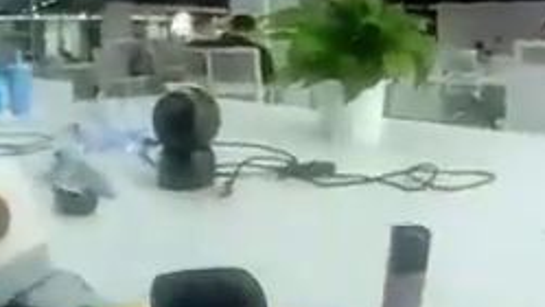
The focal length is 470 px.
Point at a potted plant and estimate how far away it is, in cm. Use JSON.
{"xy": [346, 40], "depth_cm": 85.3}
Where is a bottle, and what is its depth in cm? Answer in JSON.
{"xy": [410, 248], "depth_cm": 25.0}
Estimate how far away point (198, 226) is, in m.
0.492
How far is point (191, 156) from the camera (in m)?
0.621
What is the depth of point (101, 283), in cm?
35.0
